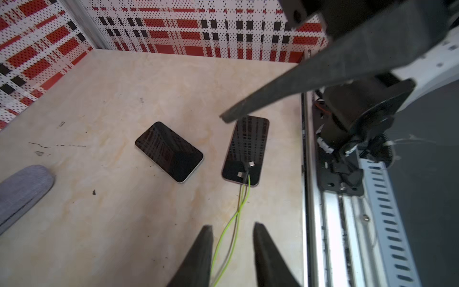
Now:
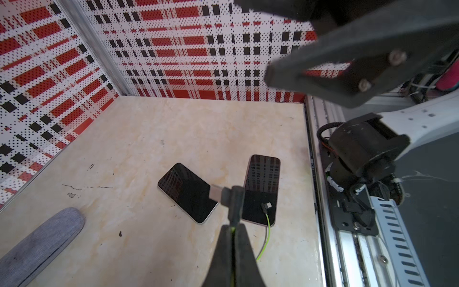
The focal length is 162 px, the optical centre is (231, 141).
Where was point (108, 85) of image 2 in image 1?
[79, 34]
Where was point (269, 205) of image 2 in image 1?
[251, 164]
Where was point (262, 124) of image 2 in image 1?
[252, 84]
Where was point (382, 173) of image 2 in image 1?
[377, 127]
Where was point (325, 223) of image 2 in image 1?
[311, 185]
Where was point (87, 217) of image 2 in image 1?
[57, 175]
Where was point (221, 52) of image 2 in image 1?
out of view
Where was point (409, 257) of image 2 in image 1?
[391, 216]
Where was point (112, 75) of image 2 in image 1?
[82, 23]
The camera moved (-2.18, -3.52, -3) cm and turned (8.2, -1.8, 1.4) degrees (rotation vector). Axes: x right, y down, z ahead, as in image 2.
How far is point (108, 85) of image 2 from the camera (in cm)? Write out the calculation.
Match in image 1: (79, 34)
Lens distortion: small, but non-square pixels can throw off triangulation
Depth by eye ≈ 64.0 cm
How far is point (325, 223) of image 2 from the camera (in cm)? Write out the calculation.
Match in image 1: (311, 185)
Lens distortion: small, but non-square pixels can throw off triangulation
Depth by eye ≈ 30.2 cm
